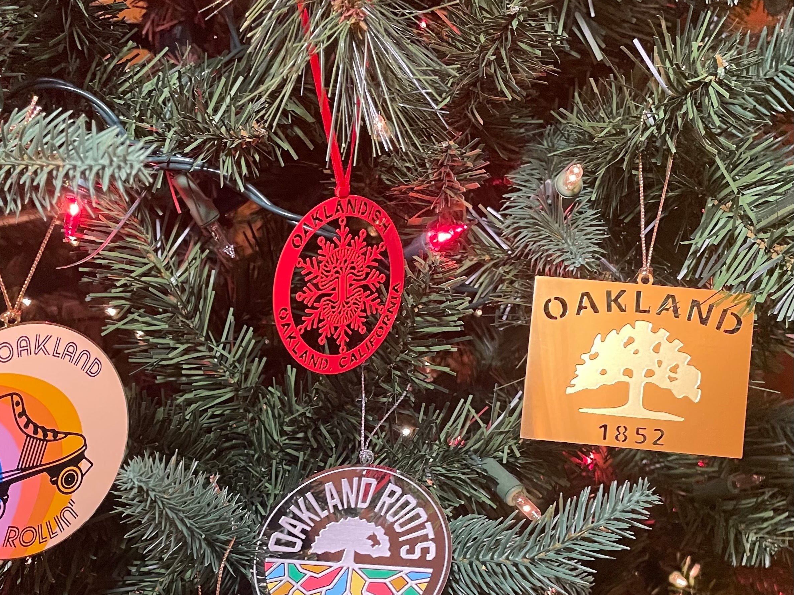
How long is the red oval ornament at <339, 285>, in millimetres? A rough figure will do. Format: JSON
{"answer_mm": 62}

For the gold rectangular ornament at <638, 367>, is its width over 100 mm? Format: JSON
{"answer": false}

How much distance separates the camera from the red oval ornament at <339, 285>, in millimetres? A rough figure will do. Format: JSON
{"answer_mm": 358}

What distance is there between the gold rectangular ornament at <638, 367> and the red oval ornament at <339, 285>, in millimetres? A rough figure will do. Format: JSON
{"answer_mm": 109}

